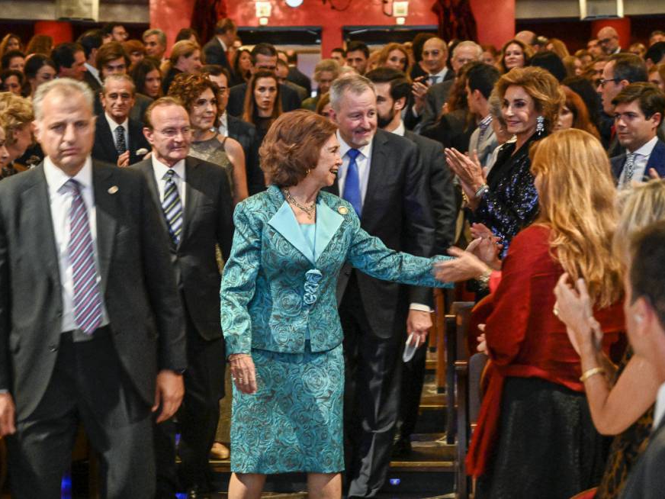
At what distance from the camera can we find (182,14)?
17492 mm

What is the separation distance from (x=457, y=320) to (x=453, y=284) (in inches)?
17.5

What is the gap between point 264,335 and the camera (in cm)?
382

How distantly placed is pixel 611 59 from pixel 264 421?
4372 mm

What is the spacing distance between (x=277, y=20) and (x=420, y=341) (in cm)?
1443

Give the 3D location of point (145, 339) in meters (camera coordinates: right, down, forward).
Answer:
(-0.62, 0.30, 3.46)

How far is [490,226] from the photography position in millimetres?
4510

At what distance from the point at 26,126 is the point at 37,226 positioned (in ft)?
7.12

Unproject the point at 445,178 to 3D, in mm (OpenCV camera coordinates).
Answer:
(555, -346, 5127)

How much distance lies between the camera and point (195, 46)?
912 centimetres

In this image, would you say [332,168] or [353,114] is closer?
[332,168]

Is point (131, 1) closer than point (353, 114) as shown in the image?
No

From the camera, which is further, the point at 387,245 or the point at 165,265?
the point at 387,245

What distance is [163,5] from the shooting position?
57.2 feet

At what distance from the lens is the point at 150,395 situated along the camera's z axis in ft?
11.4

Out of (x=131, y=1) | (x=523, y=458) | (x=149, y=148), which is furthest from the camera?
(x=131, y=1)

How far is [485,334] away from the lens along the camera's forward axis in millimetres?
3364

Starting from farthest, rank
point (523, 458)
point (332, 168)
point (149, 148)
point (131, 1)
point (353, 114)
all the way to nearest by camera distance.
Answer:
point (131, 1) → point (149, 148) → point (353, 114) → point (332, 168) → point (523, 458)

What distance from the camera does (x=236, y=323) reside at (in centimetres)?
373

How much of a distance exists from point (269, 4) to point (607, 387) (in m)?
15.6

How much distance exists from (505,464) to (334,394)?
0.80 meters

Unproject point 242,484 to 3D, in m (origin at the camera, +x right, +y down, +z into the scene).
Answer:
(-0.33, 0.87, 3.88)

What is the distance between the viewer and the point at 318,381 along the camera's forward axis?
3.86 metres
